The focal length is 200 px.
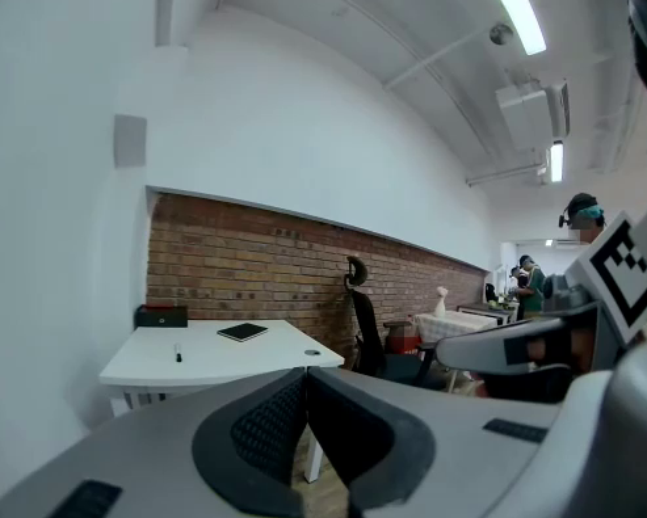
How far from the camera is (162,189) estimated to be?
75.2 centimetres

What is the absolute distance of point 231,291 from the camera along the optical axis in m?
1.039

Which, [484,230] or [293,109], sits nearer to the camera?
[293,109]

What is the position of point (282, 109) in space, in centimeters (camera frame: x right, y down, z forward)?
(-24.0, -96.6, 109.6)

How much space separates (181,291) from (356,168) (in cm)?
141.8

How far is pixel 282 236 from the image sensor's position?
4.055ft

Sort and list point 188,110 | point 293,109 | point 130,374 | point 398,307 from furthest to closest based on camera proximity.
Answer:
1. point 398,307
2. point 293,109
3. point 188,110
4. point 130,374

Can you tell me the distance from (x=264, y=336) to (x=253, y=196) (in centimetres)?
71.9

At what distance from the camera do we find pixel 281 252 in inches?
48.35

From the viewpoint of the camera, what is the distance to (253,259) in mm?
1124

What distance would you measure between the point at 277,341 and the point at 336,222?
33.18 inches

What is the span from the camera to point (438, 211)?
2204 mm

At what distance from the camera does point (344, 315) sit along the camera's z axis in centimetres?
149.6

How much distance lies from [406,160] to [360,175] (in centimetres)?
77.8

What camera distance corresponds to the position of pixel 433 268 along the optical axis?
7.711 feet

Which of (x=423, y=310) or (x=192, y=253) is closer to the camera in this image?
(x=192, y=253)

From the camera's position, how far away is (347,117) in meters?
1.419

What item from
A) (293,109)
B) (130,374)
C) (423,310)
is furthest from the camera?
(423,310)

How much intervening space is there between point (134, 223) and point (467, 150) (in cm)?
415.5

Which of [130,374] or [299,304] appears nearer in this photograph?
[130,374]

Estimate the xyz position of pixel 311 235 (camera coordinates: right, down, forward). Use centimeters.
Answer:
(-8.0, -16.4, 135.9)

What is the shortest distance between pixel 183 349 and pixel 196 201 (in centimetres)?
77.6

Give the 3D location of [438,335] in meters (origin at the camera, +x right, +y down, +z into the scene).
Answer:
(1.062, 0.677, 1.624)
